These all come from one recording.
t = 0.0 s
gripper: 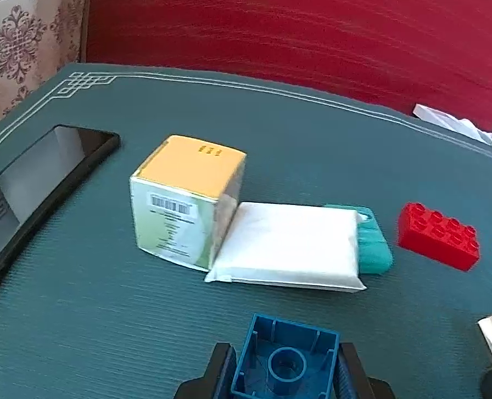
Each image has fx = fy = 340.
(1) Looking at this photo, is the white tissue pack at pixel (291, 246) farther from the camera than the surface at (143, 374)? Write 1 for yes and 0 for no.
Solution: 1
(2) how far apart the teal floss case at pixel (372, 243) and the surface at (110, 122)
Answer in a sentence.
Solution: distance from the teal floss case at pixel (372, 243) to the surface at (110, 122) is roughly 25.3 cm
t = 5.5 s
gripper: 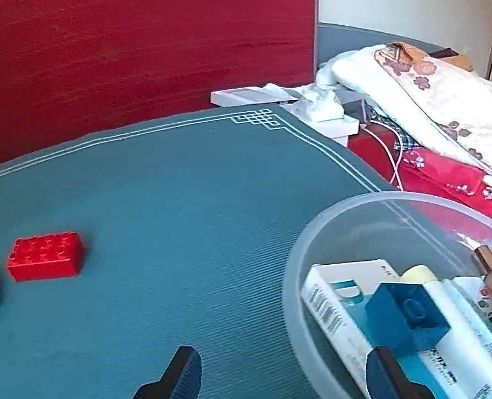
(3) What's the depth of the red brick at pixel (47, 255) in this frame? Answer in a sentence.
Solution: The estimated depth of the red brick at pixel (47, 255) from the camera is 22.8 cm.
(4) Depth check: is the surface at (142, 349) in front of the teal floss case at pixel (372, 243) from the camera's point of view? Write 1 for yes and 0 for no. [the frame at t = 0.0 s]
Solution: 1
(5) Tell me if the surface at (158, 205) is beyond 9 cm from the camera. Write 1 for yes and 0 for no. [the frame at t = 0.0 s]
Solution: 1
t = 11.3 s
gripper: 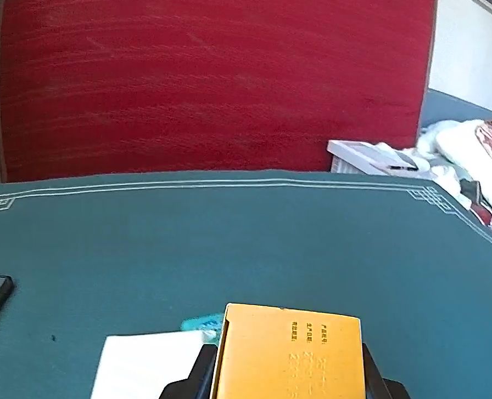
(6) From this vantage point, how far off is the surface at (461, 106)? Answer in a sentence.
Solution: The distance between the lens and the surface at (461, 106) is 168.6 cm.
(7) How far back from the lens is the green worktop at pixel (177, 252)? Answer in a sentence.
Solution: The green worktop at pixel (177, 252) lies at roughly 30.6 cm from the camera.
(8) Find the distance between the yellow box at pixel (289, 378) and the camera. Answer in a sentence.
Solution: The distance from the camera to the yellow box at pixel (289, 378) is 8.5 cm.
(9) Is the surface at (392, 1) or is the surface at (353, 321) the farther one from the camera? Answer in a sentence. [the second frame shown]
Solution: Between the surface at (392, 1) and the surface at (353, 321), the object deeper in the scene is the surface at (392, 1).
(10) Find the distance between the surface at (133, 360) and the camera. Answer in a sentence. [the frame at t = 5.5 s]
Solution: The estimated depth of the surface at (133, 360) from the camera is 17.9 cm.
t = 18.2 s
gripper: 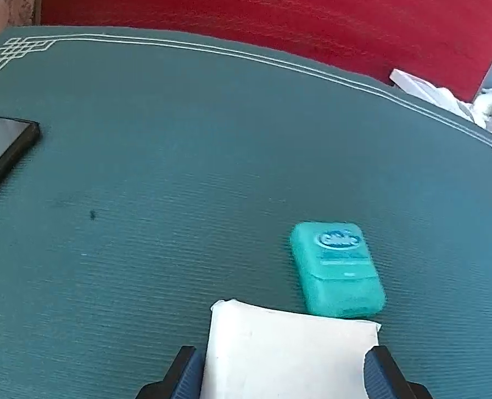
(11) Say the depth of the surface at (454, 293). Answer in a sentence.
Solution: The surface at (454, 293) appears at a camera distance of 17.9 cm.
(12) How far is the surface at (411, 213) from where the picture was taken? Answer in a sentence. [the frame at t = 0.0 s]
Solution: The picture puts the surface at (411, 213) at a depth of 22.1 cm.
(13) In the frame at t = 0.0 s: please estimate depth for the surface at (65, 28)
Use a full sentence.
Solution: The distance from the camera to the surface at (65, 28) comes out to 74.8 cm.
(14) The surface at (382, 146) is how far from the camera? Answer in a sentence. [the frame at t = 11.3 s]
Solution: Seen from the camera, the surface at (382, 146) lies at a depth of 122.8 cm.
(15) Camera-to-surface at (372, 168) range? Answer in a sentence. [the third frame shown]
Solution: From the look of it, the surface at (372, 168) is 100.4 cm from the camera.
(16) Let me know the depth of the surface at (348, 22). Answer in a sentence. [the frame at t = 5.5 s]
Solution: The range from the camera to the surface at (348, 22) is 178.4 cm.
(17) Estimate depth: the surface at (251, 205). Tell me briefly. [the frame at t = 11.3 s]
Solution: The depth of the surface at (251, 205) is 39.6 cm.
